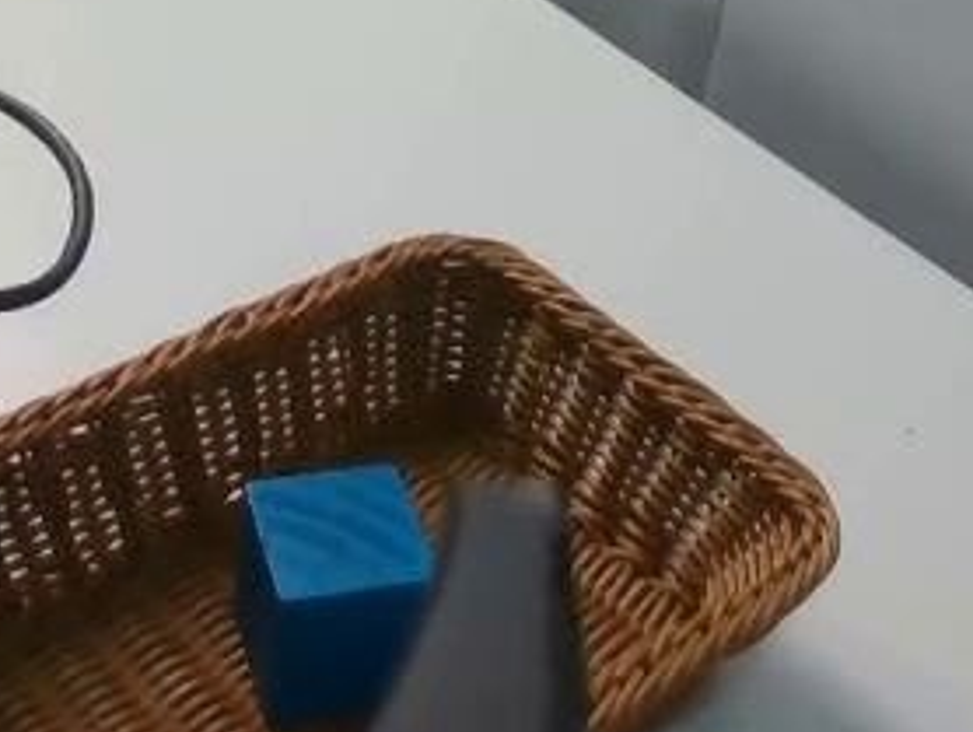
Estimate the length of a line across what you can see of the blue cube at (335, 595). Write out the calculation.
Physical size ≈ 7.2 cm
Edge pixels: (316, 474), (355, 717)
Apparent size = √((355 - 316)² + (717 - 474)²) = 246 px
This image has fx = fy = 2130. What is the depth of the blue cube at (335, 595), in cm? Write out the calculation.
Depth = focal length × physical size / apparent size = 2130 × 7.2 / 246 = 62.3 cm
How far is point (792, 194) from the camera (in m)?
0.943
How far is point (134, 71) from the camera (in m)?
0.966
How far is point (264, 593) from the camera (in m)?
0.630
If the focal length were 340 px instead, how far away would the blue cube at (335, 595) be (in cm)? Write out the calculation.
Depth = focal length × physical size / apparent size = 340 × 7.2 / 246 = 10.0 cm
